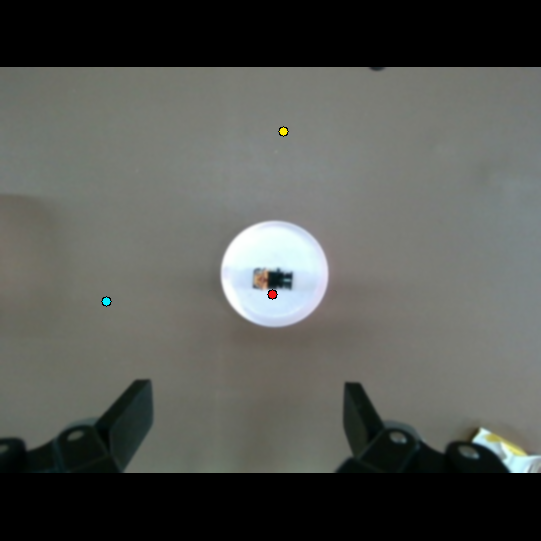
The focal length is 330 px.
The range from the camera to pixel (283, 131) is 0.544 m.
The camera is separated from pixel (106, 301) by 0.592 m.
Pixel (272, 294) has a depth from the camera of 0.584 m.
